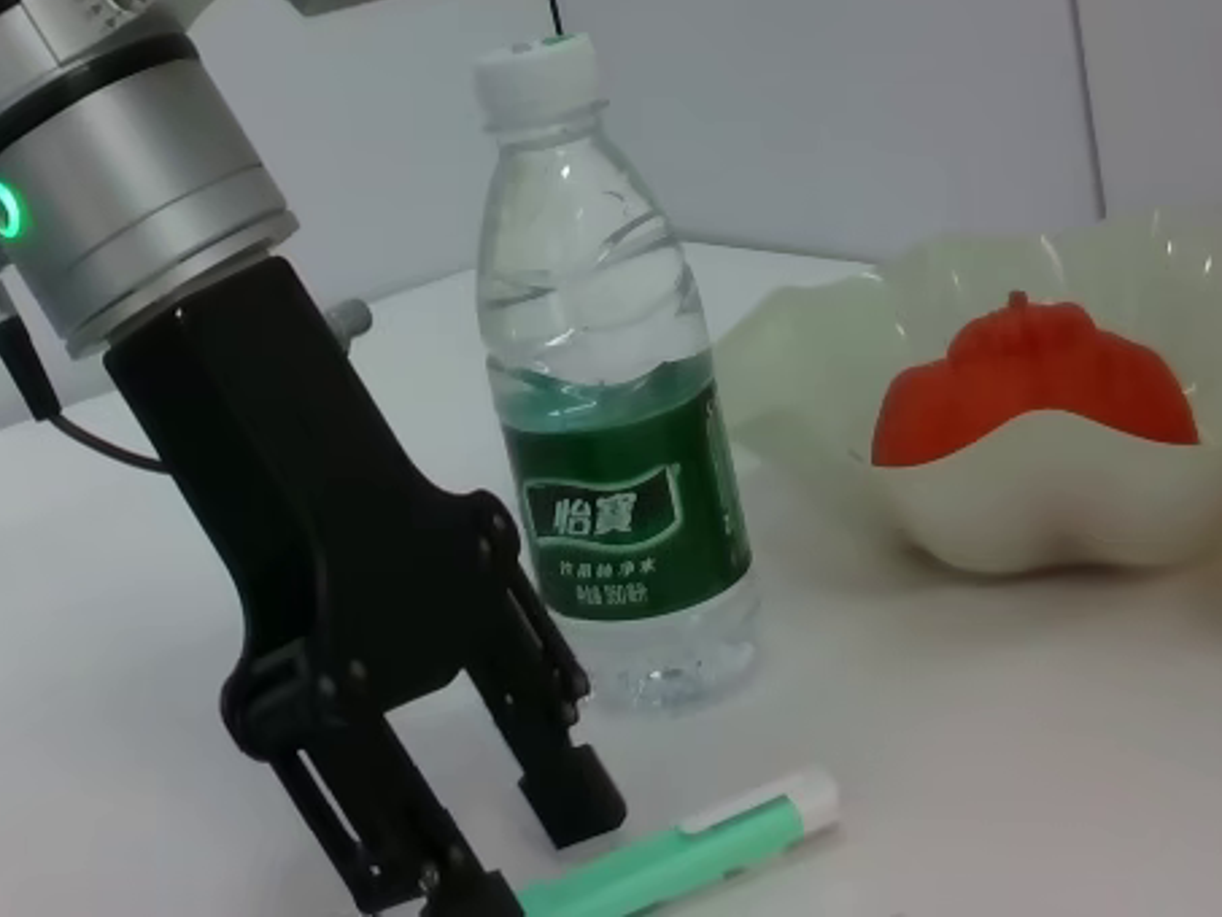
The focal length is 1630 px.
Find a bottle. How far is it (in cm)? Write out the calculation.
Location: (605, 446)
Endpoints: (536, 46), (668, 707)
Apparent size = √((668 − 536)² + (707 − 46)²) = 674 px
Real size ≈ 17.6 cm
Depth = focal length × real size / apparent size = 1630 × 17.6 / 674 = 42.6 cm
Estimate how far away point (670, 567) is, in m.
0.422
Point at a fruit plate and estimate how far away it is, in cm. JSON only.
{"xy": [821, 365], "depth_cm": 56.1}
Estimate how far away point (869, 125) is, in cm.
78.7
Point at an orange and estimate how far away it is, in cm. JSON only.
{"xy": [1034, 381], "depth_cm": 45.1}
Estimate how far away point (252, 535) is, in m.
0.320
